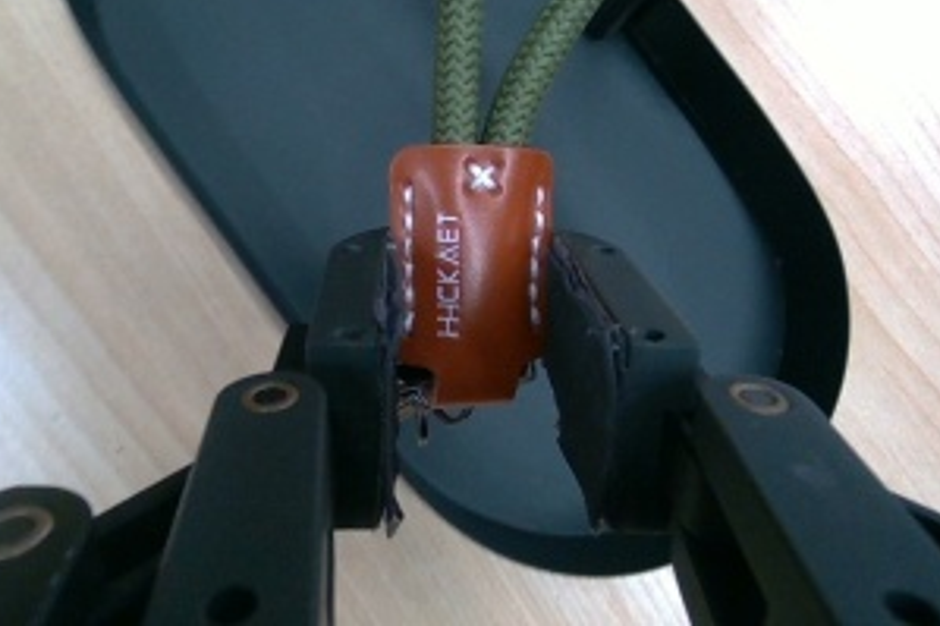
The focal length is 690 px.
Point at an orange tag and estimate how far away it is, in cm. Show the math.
Position in the image: (473, 193)
Edge pixels: (471, 146), (471, 404)
Size in pixels = 404 - 146 = 258 px
True size ≈ 3.8 cm
Distance = focal length · true size / size in pixels = 690 · 3.8 / 258 = 10.2 cm
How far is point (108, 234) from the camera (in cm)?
21.9
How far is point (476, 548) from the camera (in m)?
0.222
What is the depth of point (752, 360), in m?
0.232
